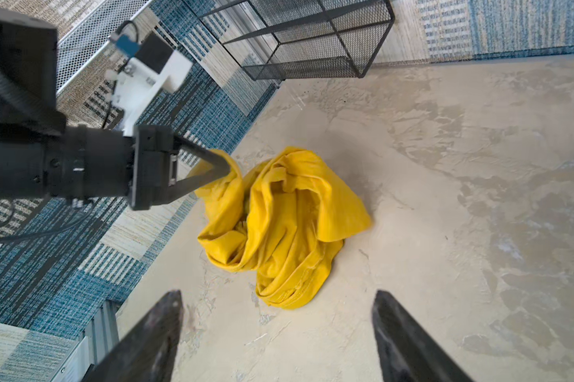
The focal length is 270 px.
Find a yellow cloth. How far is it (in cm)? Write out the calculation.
Location: (282, 216)
Endpoints: (227, 270), (318, 156)
Apparent span = √((318 - 227)² + (270 - 156)²) = 146 px
Actual span ≈ 16.3 cm
Depth = focal length × actual span / apparent span = 270 × 16.3 / 146 = 30.1 cm
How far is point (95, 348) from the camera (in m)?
0.57
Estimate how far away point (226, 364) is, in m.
0.37
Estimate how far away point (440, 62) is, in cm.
47.0
